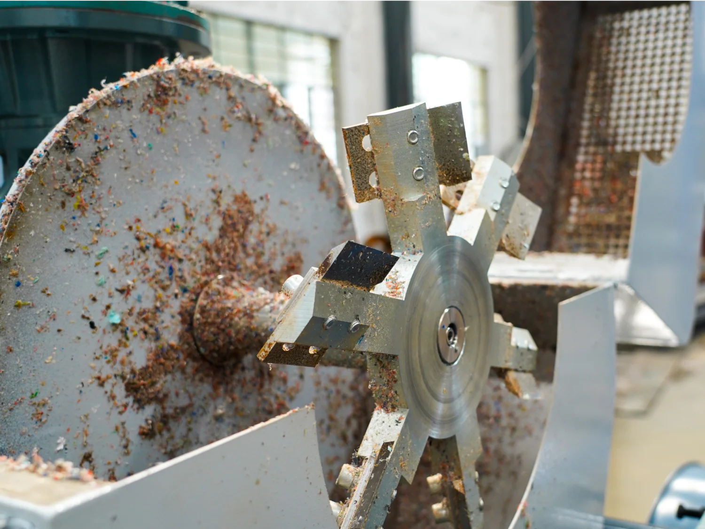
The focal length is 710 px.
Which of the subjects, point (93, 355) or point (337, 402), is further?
point (337, 402)

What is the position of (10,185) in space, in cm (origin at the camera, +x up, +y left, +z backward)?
(10, 42, -87)

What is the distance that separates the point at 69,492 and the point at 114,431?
0.38 m

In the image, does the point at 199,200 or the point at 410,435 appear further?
the point at 199,200

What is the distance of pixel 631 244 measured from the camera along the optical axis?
1.14 m

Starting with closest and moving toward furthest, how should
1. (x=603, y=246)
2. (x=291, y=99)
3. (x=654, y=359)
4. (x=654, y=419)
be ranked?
(x=603, y=246), (x=654, y=419), (x=654, y=359), (x=291, y=99)

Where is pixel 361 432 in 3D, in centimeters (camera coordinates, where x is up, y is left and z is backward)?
(-28, -2, -119)

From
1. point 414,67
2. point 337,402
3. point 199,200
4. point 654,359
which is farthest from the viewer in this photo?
point 414,67

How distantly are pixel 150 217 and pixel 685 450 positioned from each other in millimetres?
2312

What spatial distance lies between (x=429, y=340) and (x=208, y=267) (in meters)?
0.34

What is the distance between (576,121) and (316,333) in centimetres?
142

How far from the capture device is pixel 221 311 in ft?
2.89

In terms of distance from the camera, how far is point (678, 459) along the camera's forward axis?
243cm

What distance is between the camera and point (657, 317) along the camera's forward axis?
4.26 ft

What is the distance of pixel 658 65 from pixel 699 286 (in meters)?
2.80

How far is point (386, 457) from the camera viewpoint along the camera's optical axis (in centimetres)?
67

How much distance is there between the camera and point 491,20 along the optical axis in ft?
23.2

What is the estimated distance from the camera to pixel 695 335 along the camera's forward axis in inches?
162

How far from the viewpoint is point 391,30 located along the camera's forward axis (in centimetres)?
525

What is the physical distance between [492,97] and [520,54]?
56 centimetres

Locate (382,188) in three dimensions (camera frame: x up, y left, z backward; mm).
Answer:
(77, -30, -714)

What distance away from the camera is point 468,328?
78 cm

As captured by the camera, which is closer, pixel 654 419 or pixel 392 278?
pixel 392 278
